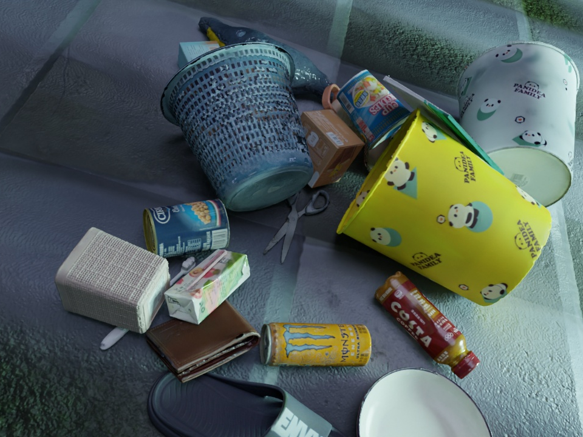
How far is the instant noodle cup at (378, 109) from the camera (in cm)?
95.2
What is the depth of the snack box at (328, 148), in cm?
95.6
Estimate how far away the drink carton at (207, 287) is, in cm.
76.1
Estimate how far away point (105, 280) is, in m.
0.669
